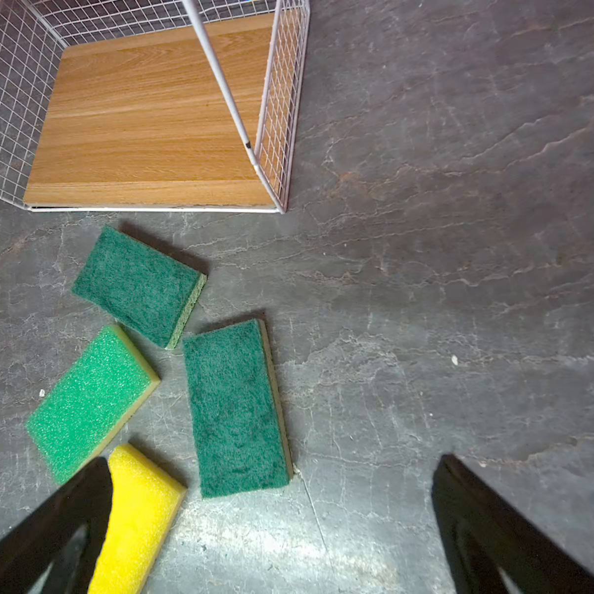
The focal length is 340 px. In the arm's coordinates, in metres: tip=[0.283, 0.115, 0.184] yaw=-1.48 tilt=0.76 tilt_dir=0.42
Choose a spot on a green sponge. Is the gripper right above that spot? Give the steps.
Green sponge: pixel (241, 442)
Spot straight below the gripper: (330, 416)
Error right in the image ≈ -0.065 m
Error up in the image ≈ -0.017 m
Image right, in the arm's axes = (cos(yaw), sin(yaw)) = (cos(-1.48), sin(-1.48)) = (0.091, -0.996)
Image up, in the arm's axes = (-sin(yaw), cos(yaw)) = (0.996, 0.091)
Move = error right × image right + error up × image up = -0.065 × (0.091, -0.996) + (-0.017) × (0.996, 0.091) = (-0.023, 0.063) m
Target = tip + move = (0.283, 0.115) + (-0.023, 0.063) = (0.260, 0.178) m
Distance to move = √((-0.023)² + 0.063²) = 0.067 m
Lined up (within 0.02 m)? 0.067 ≥ 0.02, so no
